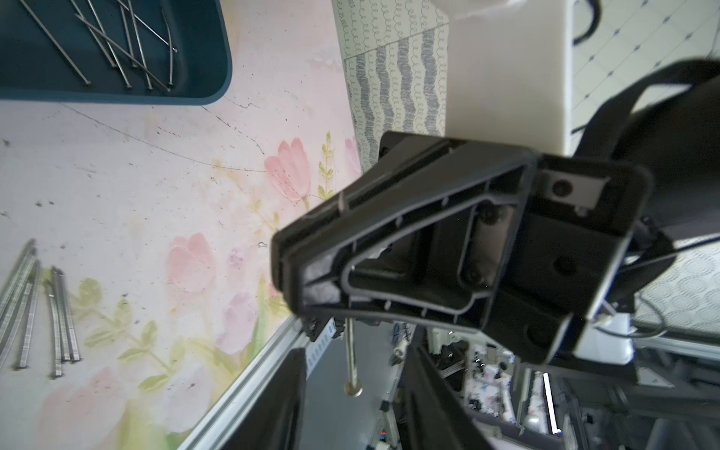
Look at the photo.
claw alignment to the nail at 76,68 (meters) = 0.228 left, then 0.098 up
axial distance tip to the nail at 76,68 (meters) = 0.174
